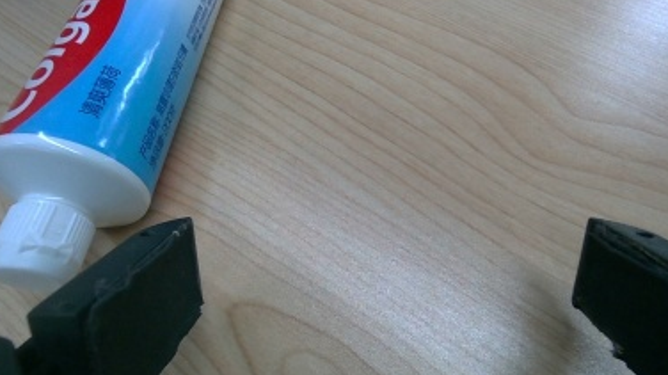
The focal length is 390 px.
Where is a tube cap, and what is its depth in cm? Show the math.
Location: (32, 242)
Endpoints: (19, 286), (61, 202)
Apparent size = √((61 − 19)² + (286 − 202)²) = 94 px
Physical size ≈ 2.0 cm
Depth = focal length × physical size / apparent size = 390 × 2.0 / 94 = 8.3 cm
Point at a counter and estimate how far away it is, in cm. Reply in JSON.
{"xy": [437, 155], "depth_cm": 12.8}
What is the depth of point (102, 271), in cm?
6.4
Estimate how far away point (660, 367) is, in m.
0.07
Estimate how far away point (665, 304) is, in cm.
6.2
